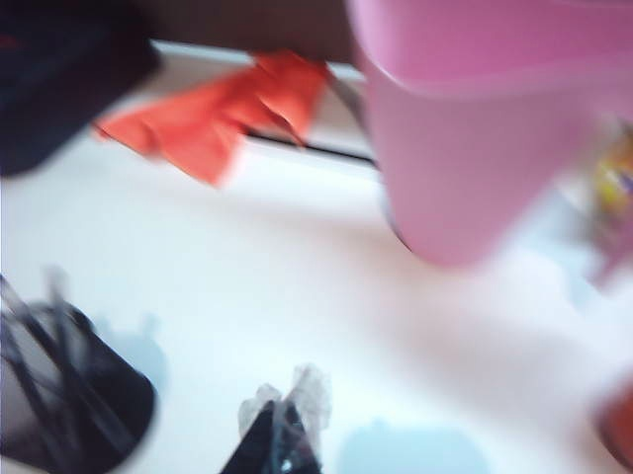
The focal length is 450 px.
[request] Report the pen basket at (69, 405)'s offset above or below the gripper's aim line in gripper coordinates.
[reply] 13.5 cm down
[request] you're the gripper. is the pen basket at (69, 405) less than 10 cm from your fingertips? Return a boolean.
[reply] false
